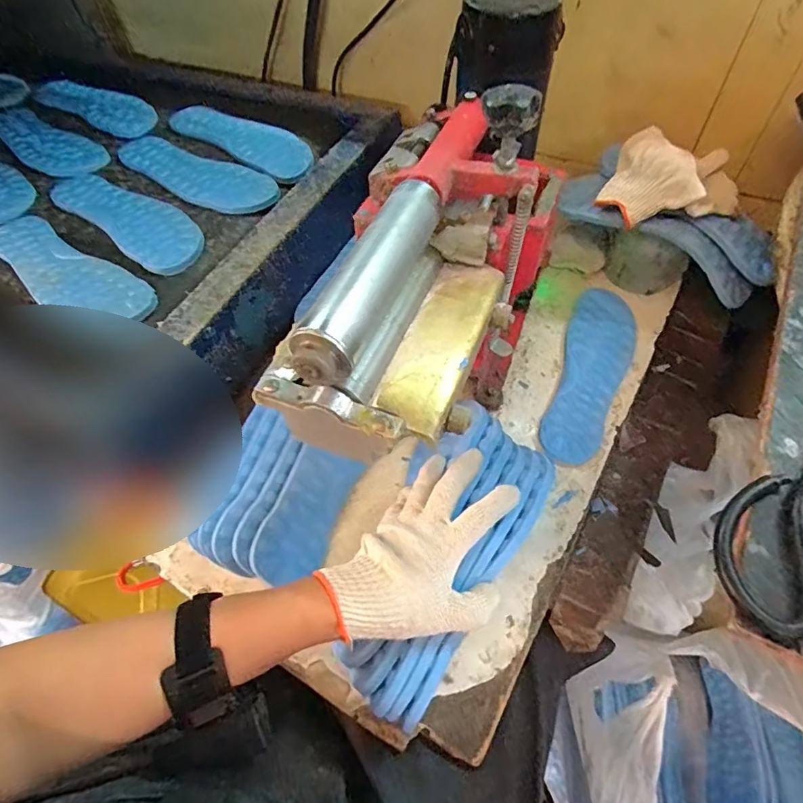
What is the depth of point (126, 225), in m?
0.581
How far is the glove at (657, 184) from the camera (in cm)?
53.2
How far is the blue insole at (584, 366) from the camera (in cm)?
56.5
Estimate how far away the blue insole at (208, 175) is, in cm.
64.7
